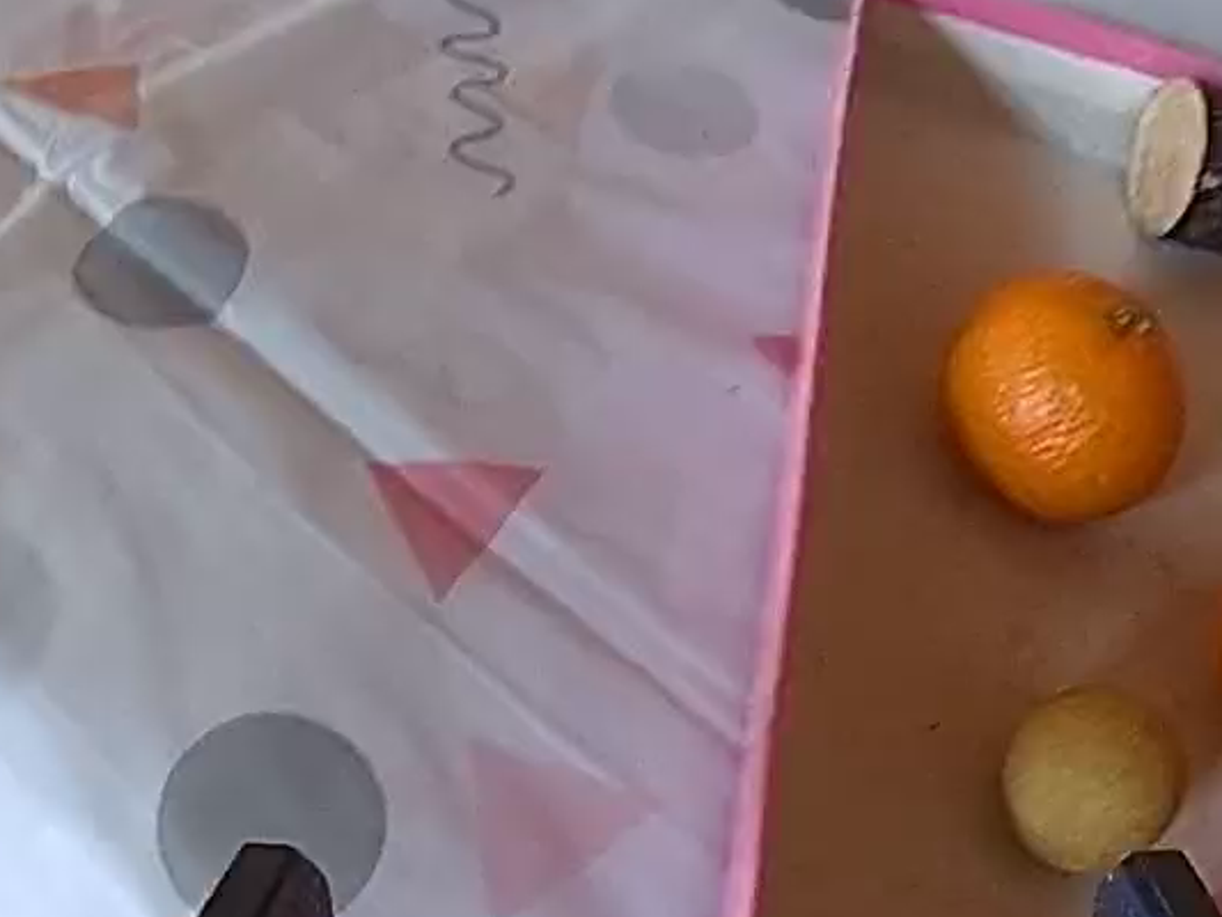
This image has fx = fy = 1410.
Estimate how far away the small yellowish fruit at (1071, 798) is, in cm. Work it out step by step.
True span ≈ 2.5 cm
Opposite edges: (1022, 848), (1152, 718)
Span in the image = √((1152 − 1022)² + (848 − 718)²) = 184 px
Depth = focal length × true span ÷ span in the image = 1410 × 2.5 ÷ 184 = 19.2 cm
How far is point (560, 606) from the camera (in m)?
0.203
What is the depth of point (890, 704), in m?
0.202
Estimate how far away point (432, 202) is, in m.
0.245
